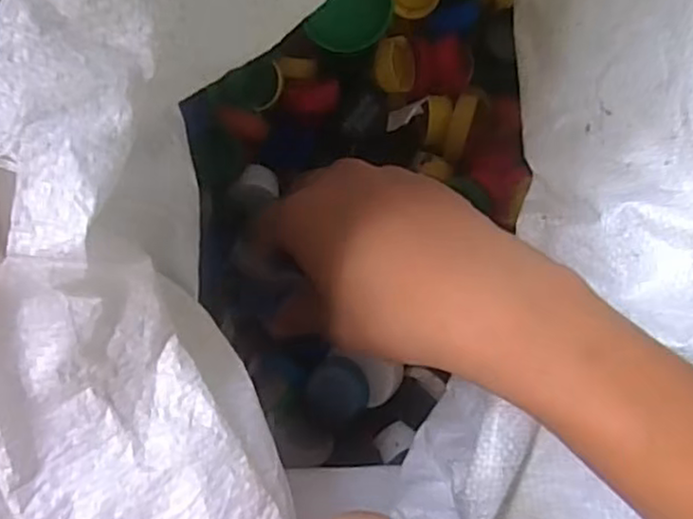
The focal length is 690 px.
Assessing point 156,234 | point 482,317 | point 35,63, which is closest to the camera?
point 35,63

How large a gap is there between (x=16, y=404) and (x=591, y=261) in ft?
0.72

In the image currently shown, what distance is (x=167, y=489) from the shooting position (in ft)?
0.58

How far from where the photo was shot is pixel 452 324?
8.93 inches

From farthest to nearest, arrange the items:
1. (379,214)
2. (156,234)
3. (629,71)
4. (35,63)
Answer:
(629,71), (379,214), (156,234), (35,63)

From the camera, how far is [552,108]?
13.54 inches

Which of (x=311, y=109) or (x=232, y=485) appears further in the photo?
(x=311, y=109)

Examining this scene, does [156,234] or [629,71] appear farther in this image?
[629,71]

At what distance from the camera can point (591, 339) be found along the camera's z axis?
222 millimetres

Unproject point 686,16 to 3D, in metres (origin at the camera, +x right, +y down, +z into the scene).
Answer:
(0.133, -0.095, 0.269)

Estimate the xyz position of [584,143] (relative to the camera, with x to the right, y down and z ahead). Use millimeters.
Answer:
(110, -54, 319)

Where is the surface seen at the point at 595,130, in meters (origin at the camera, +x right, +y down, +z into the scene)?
(0.116, -0.060, 0.320)

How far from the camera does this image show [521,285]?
0.23 metres

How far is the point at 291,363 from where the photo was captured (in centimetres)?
34.4

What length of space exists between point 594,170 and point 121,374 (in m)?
0.22

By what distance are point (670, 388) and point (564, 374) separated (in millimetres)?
34

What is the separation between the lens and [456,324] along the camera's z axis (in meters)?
0.23

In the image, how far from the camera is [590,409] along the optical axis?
0.708ft

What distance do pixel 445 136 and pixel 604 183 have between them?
0.392ft

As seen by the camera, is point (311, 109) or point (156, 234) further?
point (311, 109)

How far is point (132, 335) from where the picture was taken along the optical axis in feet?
0.58

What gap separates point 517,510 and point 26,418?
0.604 ft
